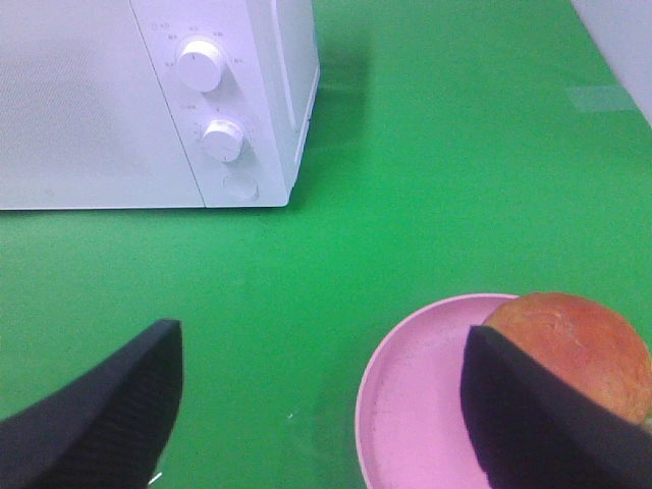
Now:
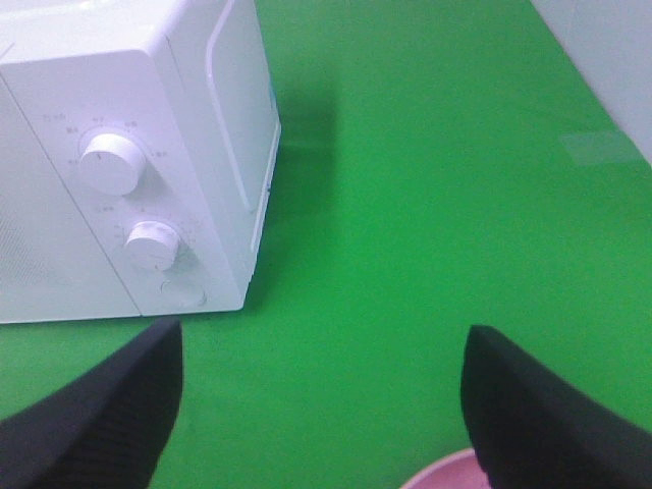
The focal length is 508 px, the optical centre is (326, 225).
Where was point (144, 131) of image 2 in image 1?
[227, 41]
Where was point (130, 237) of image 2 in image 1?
[207, 131]
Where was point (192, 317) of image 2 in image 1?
[245, 211]
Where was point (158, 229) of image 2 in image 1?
[229, 126]
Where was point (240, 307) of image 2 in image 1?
[285, 204]
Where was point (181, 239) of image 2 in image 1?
[245, 138]
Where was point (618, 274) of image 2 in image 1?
[600, 194]
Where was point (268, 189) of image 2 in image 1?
[308, 119]
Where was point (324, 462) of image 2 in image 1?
[348, 311]
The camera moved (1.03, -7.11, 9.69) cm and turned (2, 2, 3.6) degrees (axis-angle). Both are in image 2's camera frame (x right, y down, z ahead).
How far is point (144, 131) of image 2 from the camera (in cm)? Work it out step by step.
In image 1: (227, 41)
Lens distortion: small
Without the rotation = (227, 41) rotated by (-2, -2, -3.6) degrees = (199, 67)
Shift in y = 67 - 131 = -64 px
Pixels from centre = 67 - 225 = -158 px
Depth = (focal length * move down - pixels from centre * move ahead) / shift = (508 * (-7.11) - (-158) * 9.69) / (-64) = (-3611.88 - (-1531.02)) / (-64) = -2080.86 / (-64) = 32.5 cm
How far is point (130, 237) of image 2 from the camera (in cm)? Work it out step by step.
In image 1: (207, 131)
Lens distortion: small
Without the rotation = (207, 131) rotated by (-2, -2, -3.6) degrees = (184, 157)
Shift in y = 157 - 237 = -80 px
Pixels from centre = 157 - 225 = -68 px
Depth = (focal length * move down - pixels from centre * move ahead) / shift = (508 * (-7.11) - (-68) * 9.69) / (-80) = (-3611.88 - (-658.92)) / (-80) = -2952.96 / (-80) = 36.9 cm
